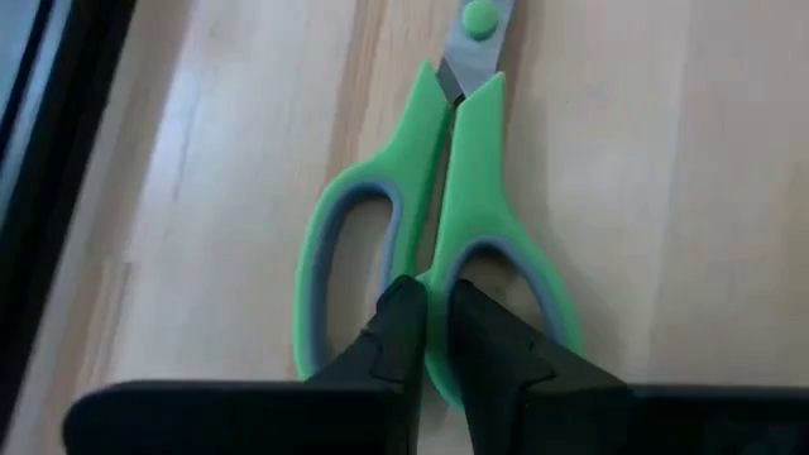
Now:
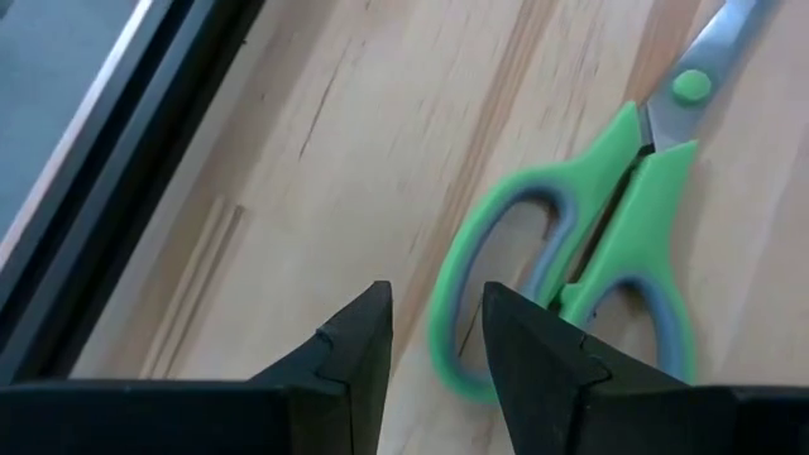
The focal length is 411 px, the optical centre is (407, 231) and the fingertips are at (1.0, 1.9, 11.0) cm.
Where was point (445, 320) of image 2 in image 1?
[305, 330]
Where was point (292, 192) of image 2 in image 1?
[173, 235]
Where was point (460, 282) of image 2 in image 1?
[314, 297]
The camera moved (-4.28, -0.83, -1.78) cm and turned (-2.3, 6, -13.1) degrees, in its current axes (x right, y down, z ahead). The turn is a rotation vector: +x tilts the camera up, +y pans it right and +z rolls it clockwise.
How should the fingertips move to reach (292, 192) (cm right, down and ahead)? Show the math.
In image 1: (173, 235)
Lens distortion: small
Corrected for the turn = (173, 235) rotated by (2.3, -6, 13.1) degrees = (119, 156)
Parallax in x = 119 − 292 = -173 px
Pixels from centre = 119 − 407 = -288 px
Depth = (focal length × move right − pixels from centre × move ahead) ÷ parallax = (411 × (-4.28) − (-288) × (-1.78)) ÷ (-173) = (-1759.08 − 512.64) ÷ (-173) = -2271.72 ÷ (-173) = 13.1 cm
Right of the camera = (x − centre x) × depth ÷ focal length = (292 − 407) × 13.1 ÷ 411 = -3.7 cm
Down from the camera = (y − centre y) × depth ÷ focal length = (192 − 231) × 13.1 ÷ 411 = -1.2 cm
Offset = (right, down, depth) − fingertips = (-3.7, -1.2, 13.1) − (1.0, 1.9, 11.0) = (-4.7, -3.1, 2.1) cm
Is that point where the fingertips would close? no
